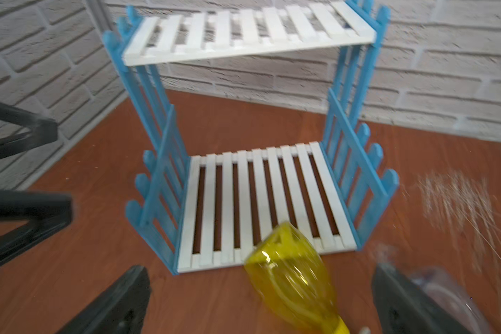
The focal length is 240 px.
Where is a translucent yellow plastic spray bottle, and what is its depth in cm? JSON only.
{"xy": [292, 279], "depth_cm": 28.2}
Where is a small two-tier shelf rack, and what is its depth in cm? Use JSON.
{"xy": [258, 199], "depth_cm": 44.3}
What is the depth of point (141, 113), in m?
0.30
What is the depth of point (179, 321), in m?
0.33
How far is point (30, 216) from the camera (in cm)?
11.3
